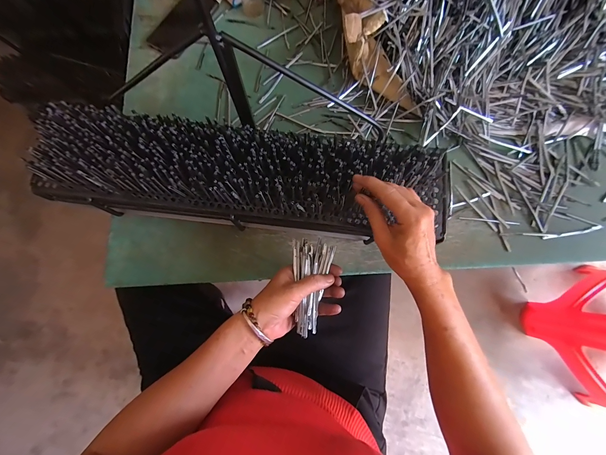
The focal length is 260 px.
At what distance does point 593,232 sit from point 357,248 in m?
0.41

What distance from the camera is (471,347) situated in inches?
11.16

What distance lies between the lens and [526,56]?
471 mm

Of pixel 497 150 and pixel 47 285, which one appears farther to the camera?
pixel 47 285

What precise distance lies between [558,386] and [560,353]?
169 millimetres

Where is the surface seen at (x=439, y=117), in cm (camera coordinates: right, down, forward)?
(24.6, -19.8, 47.2)

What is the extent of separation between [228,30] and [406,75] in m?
0.39

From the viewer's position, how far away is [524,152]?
0.48 metres

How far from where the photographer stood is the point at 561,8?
44.8 cm

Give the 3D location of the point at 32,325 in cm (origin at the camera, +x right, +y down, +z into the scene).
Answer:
(-106.9, 38.7, 102.9)

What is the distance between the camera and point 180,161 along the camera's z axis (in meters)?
0.35

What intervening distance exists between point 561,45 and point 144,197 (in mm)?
756

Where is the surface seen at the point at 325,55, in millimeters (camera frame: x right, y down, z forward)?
(47, -356, 540)

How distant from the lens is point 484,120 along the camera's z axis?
1.602 feet

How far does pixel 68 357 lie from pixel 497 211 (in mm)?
1454

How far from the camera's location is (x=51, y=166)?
1.189 ft

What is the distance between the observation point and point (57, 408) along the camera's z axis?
0.97m

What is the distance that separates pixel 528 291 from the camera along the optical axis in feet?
3.37

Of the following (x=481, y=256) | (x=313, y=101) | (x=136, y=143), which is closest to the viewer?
(x=136, y=143)

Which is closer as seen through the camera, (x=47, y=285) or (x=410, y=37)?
(x=410, y=37)

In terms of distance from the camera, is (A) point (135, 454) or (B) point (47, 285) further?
(B) point (47, 285)

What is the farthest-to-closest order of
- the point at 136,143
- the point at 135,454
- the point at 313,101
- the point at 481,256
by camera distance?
the point at 313,101
the point at 481,256
the point at 136,143
the point at 135,454

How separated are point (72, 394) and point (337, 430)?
1.23 meters
